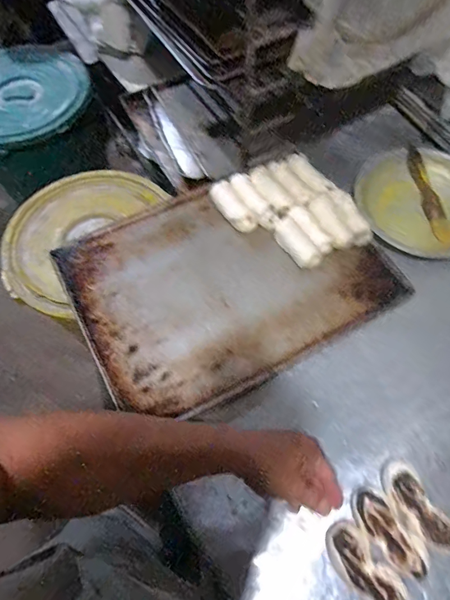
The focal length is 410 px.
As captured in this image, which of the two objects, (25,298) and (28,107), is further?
(28,107)

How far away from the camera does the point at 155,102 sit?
899mm

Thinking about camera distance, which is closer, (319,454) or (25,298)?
(319,454)

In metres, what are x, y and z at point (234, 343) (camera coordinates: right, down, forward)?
(0.014, 0.061, 0.580)

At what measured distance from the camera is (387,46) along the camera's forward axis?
21.57 inches

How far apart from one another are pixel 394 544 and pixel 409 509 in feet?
0.134

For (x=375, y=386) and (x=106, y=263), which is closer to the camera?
(x=375, y=386)

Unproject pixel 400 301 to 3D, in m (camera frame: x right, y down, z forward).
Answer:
(0.256, 0.003, 0.602)

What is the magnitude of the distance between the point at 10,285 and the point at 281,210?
71.9cm

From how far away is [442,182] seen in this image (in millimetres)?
666

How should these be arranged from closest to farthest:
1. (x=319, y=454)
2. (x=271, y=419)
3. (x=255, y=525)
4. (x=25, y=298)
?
(x=319, y=454) < (x=255, y=525) < (x=271, y=419) < (x=25, y=298)

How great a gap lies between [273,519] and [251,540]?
0.035 meters

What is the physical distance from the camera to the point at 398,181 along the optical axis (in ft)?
2.279

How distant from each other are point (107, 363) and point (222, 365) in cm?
15.5

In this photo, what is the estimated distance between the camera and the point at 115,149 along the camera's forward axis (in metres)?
1.749

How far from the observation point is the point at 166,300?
1.986 ft

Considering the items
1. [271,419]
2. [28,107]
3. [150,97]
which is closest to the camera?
[271,419]

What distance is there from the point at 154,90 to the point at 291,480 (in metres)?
0.833

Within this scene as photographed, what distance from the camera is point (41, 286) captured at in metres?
1.005

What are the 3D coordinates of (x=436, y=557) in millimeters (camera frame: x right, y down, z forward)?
(242, 295, 473)

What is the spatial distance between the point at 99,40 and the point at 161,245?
642mm

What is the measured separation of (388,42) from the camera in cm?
54.3

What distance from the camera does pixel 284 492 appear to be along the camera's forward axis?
0.431 meters
